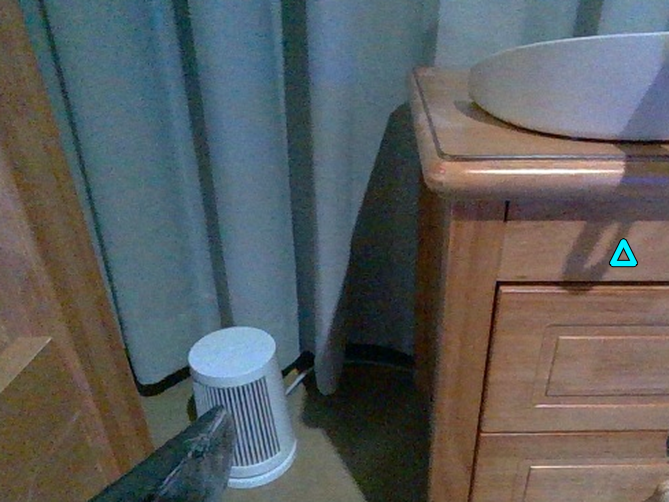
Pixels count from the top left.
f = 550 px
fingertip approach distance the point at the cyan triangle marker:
27.6 centimeters
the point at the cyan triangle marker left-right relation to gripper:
Right
